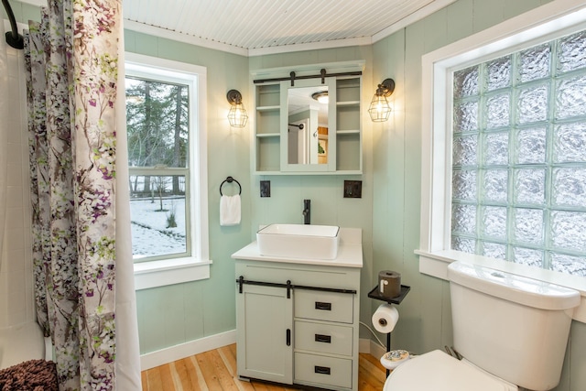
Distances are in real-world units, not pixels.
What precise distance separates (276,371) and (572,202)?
6.09ft

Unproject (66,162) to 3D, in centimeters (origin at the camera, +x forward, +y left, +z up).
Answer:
(104, 83, 12)

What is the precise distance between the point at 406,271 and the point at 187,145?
1.87 m

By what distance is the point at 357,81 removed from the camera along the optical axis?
6.91ft

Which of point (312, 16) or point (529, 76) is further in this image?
point (312, 16)

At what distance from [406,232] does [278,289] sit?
0.95 metres

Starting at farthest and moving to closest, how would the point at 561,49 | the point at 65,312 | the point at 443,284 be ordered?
the point at 443,284 > the point at 561,49 > the point at 65,312

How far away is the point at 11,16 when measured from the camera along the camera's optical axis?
1.40 m

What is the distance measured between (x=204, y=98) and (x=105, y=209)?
153cm

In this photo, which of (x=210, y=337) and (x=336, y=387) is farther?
(x=210, y=337)

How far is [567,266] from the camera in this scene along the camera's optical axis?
1.37 metres

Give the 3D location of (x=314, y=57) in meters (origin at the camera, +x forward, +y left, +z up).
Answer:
(2.21, -0.17, 1.07)

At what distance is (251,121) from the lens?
2.34 metres

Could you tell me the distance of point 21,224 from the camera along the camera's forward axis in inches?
59.2

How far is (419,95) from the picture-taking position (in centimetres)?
183

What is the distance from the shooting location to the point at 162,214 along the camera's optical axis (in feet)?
7.12

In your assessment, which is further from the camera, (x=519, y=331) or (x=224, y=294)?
(x=224, y=294)

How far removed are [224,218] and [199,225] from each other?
21cm

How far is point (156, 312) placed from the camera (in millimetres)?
2059

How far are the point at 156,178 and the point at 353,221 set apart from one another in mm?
1538

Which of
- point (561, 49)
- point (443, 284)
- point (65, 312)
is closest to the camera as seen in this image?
point (65, 312)

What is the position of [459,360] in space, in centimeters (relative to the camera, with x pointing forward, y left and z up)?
(143, -83, -83)

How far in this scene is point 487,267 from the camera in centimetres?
149
